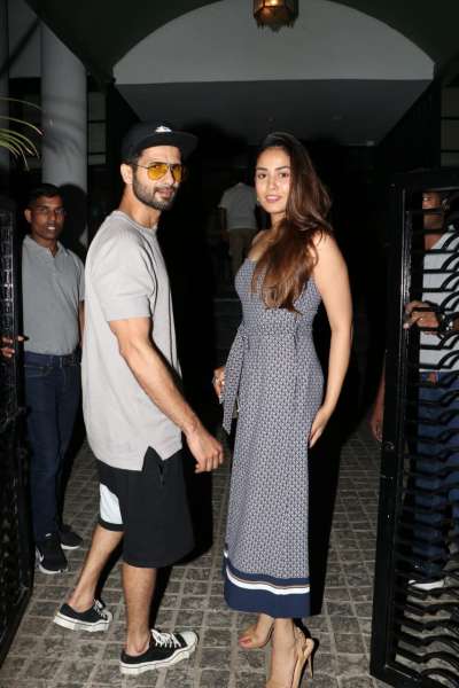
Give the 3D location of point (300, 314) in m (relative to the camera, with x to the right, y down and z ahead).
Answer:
(0.27, -0.11, 2.30)

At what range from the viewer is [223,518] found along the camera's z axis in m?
4.36

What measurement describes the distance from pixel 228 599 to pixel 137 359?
1.09m

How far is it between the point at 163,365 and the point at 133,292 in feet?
0.97

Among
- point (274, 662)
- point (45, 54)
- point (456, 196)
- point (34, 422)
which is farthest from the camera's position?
point (45, 54)

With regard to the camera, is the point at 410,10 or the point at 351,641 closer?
the point at 351,641

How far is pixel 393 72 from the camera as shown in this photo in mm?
9961

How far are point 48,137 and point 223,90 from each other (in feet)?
12.3

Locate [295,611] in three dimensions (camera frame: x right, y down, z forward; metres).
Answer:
(0.26, 1.06, 2.36)

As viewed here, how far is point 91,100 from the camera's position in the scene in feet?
33.7

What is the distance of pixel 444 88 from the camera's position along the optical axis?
9906 millimetres

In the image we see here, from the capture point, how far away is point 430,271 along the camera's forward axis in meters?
2.16

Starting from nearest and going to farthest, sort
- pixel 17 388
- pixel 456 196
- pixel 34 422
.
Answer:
pixel 456 196 → pixel 17 388 → pixel 34 422

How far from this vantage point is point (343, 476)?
520 cm

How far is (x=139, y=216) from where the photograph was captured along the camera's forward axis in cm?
247

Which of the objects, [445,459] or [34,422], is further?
[34,422]

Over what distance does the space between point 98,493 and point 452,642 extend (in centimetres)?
320

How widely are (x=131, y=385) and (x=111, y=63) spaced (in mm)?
8975

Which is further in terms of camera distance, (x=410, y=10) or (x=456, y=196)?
(x=410, y=10)

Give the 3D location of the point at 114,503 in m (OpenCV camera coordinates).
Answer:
(-0.52, 0.73, 2.69)

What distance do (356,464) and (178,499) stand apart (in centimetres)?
335

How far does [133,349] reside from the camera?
223 centimetres

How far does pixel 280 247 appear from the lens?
2283 mm
